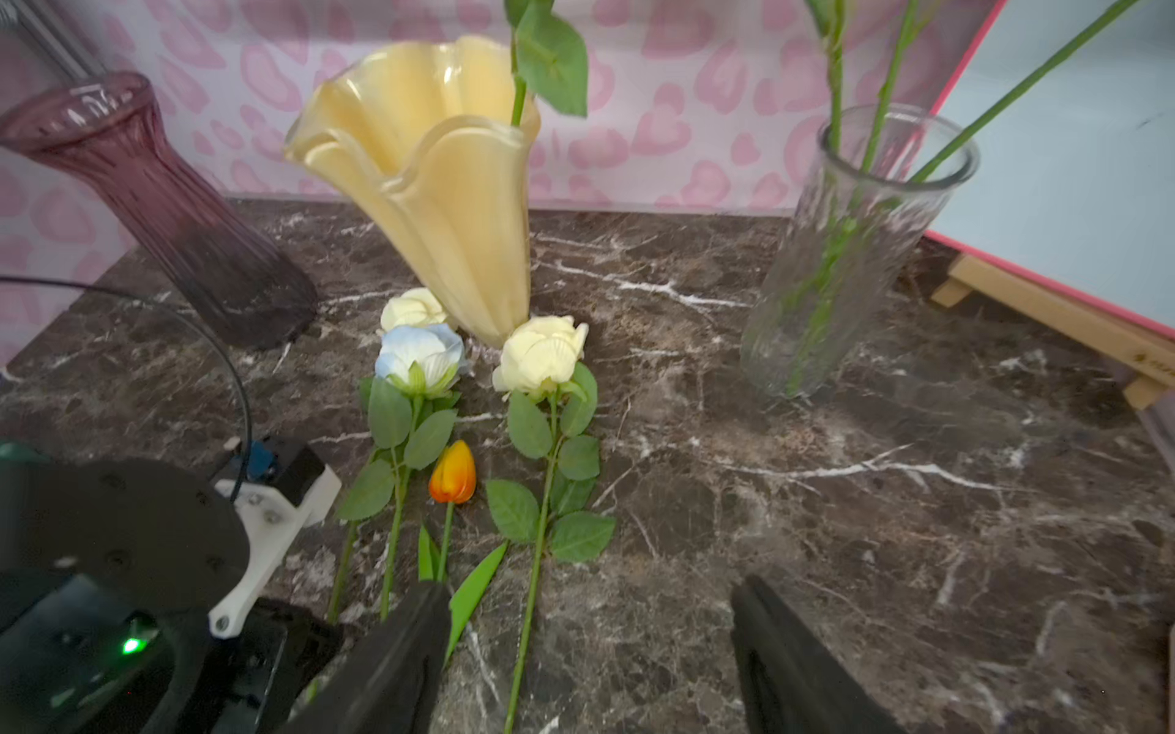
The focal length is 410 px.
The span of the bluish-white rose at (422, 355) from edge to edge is 7.0 cm.
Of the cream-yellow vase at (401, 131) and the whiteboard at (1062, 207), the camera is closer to the cream-yellow vase.
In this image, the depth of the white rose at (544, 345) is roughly 34.9 cm.
